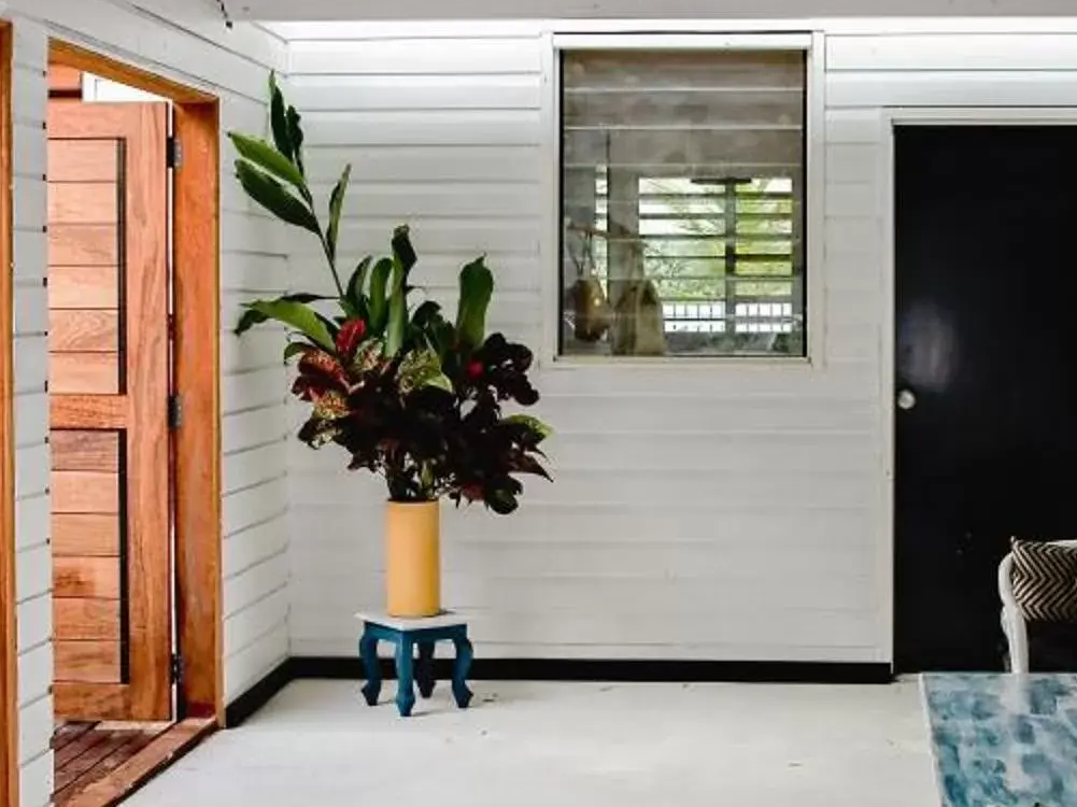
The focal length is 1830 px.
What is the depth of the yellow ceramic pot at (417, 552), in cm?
618.4
